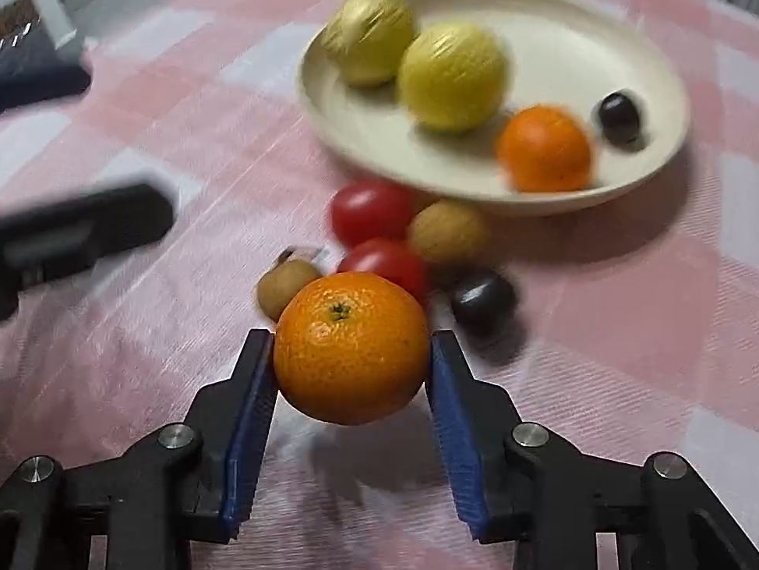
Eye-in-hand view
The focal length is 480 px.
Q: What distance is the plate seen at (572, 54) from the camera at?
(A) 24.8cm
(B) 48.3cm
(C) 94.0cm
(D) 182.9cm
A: A
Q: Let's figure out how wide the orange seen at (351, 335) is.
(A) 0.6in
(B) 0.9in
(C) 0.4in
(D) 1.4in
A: D
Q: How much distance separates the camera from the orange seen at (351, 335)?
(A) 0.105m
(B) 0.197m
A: A
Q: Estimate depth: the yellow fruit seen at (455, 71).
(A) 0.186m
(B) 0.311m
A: A
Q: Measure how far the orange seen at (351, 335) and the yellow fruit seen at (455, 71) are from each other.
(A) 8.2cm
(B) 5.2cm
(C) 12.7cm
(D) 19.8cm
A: C
